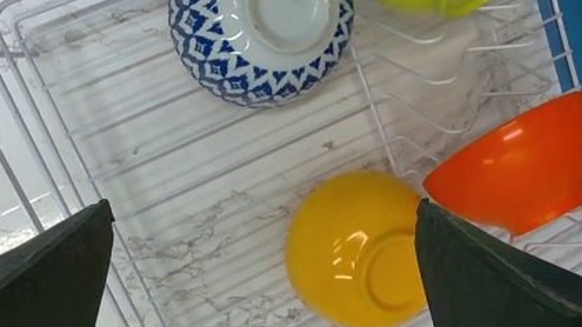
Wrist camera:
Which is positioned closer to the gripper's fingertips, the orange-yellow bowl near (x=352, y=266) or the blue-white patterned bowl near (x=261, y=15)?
the blue-white patterned bowl

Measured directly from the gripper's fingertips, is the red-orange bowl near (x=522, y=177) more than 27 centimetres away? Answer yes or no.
no

